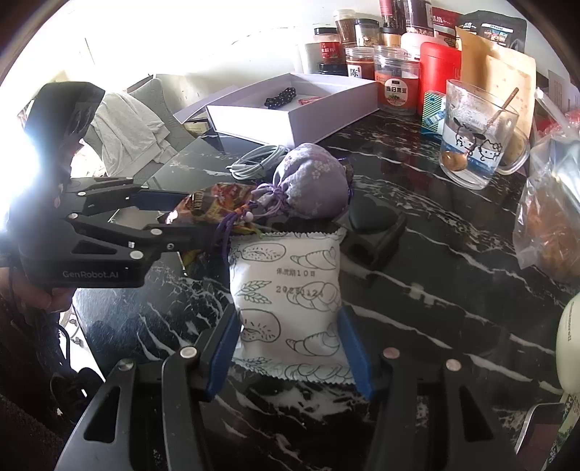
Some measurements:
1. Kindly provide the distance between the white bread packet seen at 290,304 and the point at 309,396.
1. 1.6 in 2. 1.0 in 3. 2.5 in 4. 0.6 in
3
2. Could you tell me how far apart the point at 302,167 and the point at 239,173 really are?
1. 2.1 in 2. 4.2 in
2
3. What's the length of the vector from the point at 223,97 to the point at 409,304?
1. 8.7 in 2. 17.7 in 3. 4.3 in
2
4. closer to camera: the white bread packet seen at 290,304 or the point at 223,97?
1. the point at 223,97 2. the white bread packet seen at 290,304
2
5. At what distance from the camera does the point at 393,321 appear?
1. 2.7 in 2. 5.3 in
2
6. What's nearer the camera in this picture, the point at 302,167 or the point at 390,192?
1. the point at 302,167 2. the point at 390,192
1
